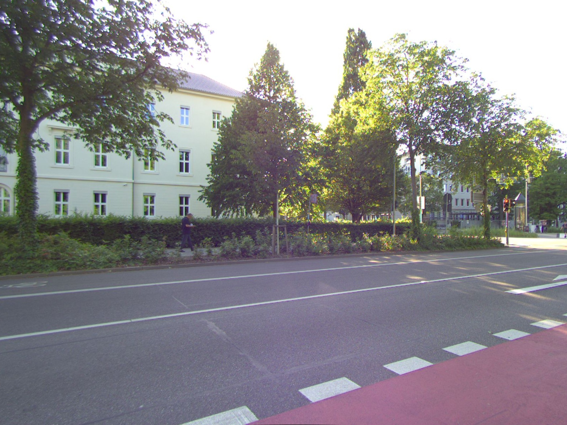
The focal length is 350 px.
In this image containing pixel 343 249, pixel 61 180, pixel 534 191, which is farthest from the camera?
pixel 534 191

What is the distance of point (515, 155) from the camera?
2080cm

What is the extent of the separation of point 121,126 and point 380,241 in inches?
530

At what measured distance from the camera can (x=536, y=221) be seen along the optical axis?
49.2 m

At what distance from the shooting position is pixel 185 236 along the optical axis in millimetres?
16296

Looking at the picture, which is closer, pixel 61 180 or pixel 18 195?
pixel 18 195

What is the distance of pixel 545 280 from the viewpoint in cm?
798

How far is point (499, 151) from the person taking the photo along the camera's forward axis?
19.6m

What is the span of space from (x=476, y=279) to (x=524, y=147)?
17.4 metres

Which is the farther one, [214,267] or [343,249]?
[343,249]

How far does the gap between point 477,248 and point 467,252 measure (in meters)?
2.94

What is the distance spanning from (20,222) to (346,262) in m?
10.1

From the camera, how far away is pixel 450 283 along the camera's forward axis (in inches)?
302

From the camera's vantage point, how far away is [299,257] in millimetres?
14044

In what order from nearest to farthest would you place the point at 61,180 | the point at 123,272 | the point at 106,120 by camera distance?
the point at 123,272, the point at 106,120, the point at 61,180

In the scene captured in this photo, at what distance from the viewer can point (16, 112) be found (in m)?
10.7

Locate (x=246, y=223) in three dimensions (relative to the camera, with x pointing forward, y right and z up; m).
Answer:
(19.92, -2.10, -0.59)

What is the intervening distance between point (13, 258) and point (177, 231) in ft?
26.7

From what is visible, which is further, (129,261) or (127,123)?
(127,123)

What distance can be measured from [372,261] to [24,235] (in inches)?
436

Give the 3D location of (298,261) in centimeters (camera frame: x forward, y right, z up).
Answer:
(1241, 55, -170)

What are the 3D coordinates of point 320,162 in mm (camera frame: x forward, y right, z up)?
(23838, 2558, 3289)

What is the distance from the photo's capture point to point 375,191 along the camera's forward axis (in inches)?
1043
